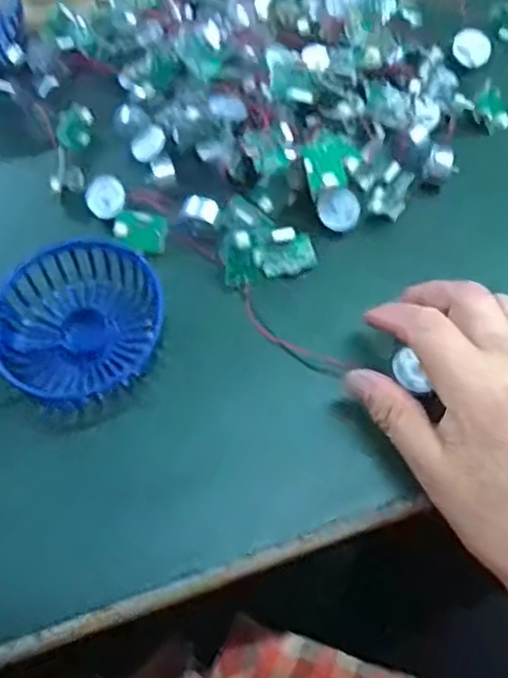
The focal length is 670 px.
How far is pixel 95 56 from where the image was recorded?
449 mm

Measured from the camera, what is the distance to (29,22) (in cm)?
45.3

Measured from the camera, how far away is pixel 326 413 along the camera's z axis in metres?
0.359

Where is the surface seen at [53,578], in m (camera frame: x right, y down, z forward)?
(-0.100, 0.113, 0.356)

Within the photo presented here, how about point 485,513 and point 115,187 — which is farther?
point 115,187

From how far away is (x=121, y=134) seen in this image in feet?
1.368

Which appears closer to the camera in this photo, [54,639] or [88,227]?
[54,639]

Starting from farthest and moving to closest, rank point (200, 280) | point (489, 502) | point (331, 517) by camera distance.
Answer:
point (200, 280) > point (331, 517) > point (489, 502)

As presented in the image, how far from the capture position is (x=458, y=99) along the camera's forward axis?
1.431 feet

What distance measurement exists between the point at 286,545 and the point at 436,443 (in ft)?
0.267

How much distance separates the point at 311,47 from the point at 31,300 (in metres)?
0.241

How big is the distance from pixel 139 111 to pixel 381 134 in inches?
6.15

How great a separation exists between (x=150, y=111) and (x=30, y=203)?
0.099m

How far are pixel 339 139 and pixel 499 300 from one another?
124mm

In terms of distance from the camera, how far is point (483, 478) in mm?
302

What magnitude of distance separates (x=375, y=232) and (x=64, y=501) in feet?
0.744

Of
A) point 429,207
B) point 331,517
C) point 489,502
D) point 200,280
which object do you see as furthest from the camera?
point 429,207

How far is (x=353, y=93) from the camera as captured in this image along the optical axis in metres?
0.386

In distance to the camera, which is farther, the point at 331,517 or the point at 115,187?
the point at 115,187

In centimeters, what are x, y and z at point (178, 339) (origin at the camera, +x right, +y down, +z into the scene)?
(-4.1, -0.2, 36.6)

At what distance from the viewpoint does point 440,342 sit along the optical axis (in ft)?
1.013

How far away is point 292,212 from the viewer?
1.319 ft

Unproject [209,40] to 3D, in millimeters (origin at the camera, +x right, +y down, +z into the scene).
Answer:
(-28, -192, 404)
